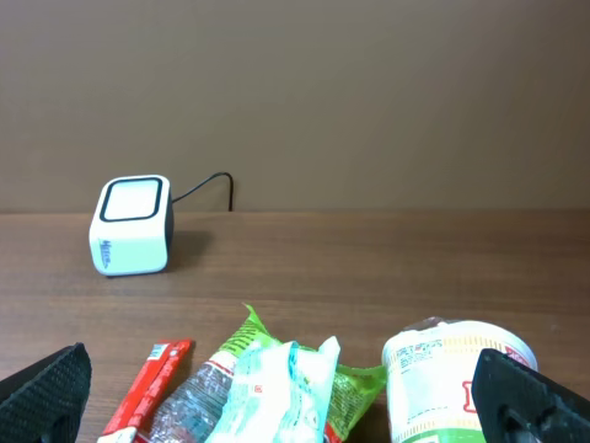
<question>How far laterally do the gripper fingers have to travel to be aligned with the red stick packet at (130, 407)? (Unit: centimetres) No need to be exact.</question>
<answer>left 11</answer>
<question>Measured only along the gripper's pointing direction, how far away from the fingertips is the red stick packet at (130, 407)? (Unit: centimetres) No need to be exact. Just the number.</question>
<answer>12</answer>
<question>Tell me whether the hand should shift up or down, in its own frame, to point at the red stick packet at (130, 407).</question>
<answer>down</answer>
